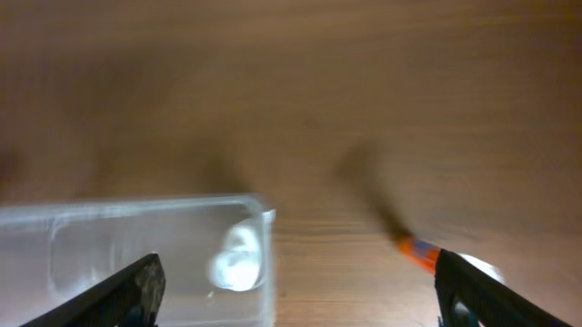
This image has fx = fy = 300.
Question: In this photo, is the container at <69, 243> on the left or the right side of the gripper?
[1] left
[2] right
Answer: [1]

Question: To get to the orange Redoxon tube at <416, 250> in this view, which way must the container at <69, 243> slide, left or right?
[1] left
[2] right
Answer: [2]

